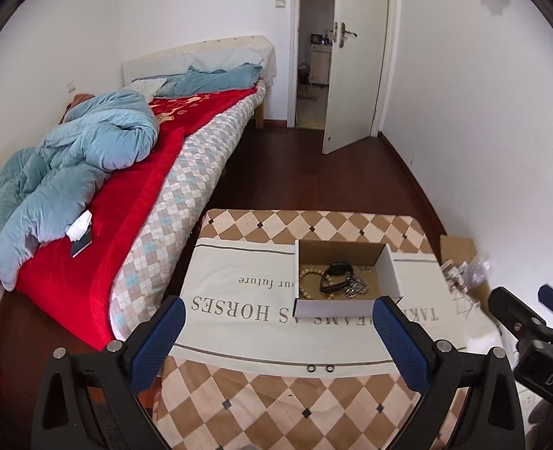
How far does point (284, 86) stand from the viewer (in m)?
1.88

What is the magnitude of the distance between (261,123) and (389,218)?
189.7 centimetres

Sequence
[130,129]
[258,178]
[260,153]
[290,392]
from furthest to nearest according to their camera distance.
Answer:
[260,153], [258,178], [130,129], [290,392]

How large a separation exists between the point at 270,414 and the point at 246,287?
0.778ft

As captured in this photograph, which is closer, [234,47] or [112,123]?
[112,123]

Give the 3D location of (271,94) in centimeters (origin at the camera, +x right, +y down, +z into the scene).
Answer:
(-4.6, -125.5, 194.7)

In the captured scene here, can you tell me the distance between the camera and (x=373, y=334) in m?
0.35

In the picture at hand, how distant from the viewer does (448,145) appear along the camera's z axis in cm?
99.9

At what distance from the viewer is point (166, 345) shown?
8.2 cm

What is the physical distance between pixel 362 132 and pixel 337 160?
0.59m

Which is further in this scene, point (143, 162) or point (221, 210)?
point (143, 162)

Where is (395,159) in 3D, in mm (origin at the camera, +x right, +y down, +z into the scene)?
(1046, -585, 1757)

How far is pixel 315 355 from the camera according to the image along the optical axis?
12.85 inches

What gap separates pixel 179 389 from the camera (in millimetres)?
272

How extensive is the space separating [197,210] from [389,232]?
523mm

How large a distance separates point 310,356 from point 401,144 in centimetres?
188.0

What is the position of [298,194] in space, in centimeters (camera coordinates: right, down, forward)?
(13.2, -18.2, 137.2)

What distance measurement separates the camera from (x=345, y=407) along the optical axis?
0.26 meters

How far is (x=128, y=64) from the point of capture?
1587 mm

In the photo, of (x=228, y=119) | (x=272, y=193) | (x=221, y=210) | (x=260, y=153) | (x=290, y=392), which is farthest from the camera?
(x=260, y=153)

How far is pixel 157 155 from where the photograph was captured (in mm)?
681

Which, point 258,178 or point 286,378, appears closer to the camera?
point 286,378

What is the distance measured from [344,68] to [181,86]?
1297 millimetres
